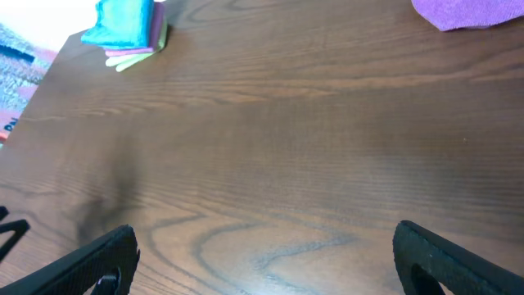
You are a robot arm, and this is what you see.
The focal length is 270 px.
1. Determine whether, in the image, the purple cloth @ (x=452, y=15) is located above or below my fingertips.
above
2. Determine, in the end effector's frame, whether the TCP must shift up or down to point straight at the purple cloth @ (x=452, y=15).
up
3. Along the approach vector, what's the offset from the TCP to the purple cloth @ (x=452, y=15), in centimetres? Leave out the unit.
26.5
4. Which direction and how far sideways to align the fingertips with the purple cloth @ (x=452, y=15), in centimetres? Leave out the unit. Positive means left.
-21.8
